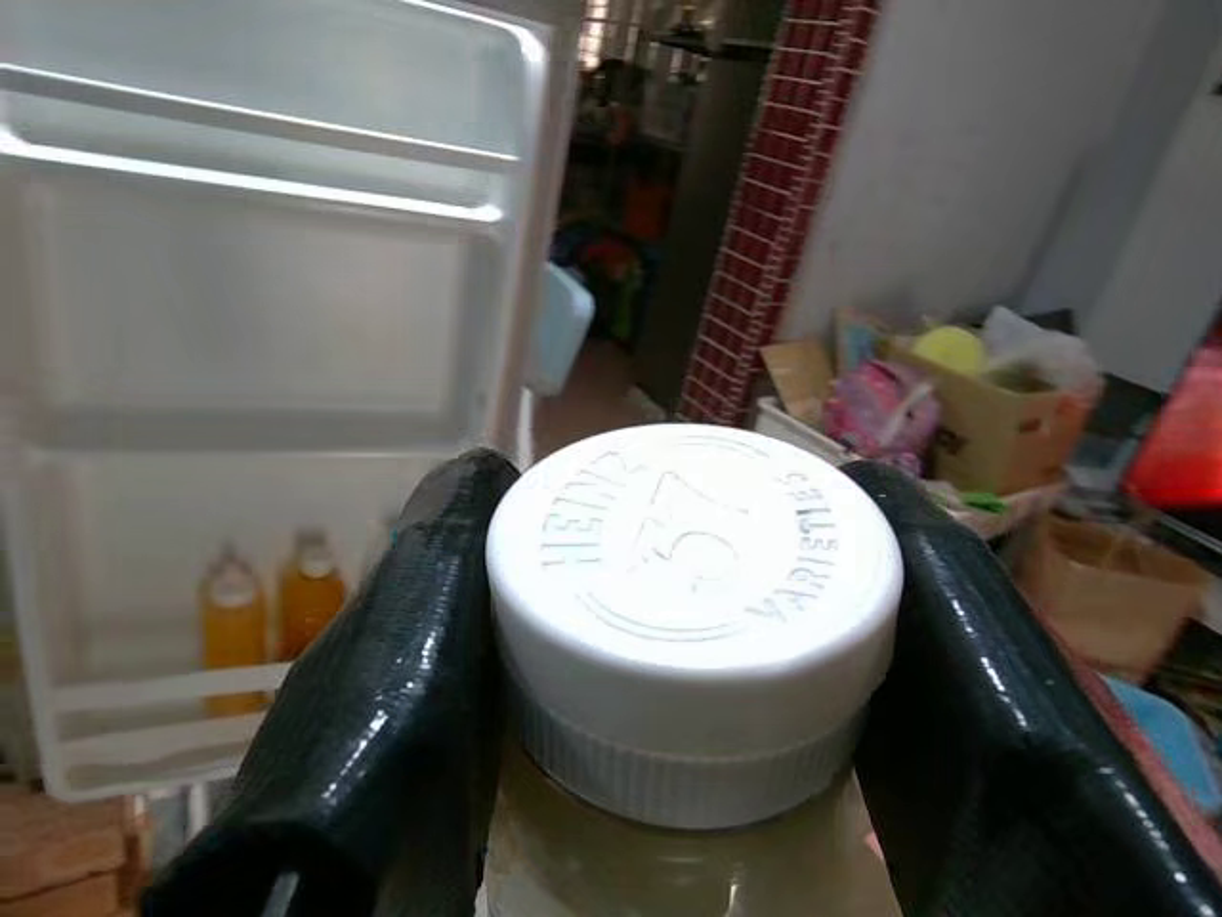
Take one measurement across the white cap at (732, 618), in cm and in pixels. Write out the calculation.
Physical size ~ 3.3 cm
Opposite edges: (505, 656), (898, 591)
Apparent size = sqrt((898 - 505)**2 + (656 - 591)**2) = 398 px
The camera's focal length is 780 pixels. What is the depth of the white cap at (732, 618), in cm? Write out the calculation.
Depth = focal length * physical size / apparent size = 780 * 3.3 / 398 = 6.5 cm
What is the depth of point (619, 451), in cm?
8.0
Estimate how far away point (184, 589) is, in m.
0.70
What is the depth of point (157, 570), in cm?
67.6
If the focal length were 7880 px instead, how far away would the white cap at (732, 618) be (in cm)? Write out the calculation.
Depth = focal length * physical size / apparent size = 7880 * 3.3 / 398 = 65.3 cm
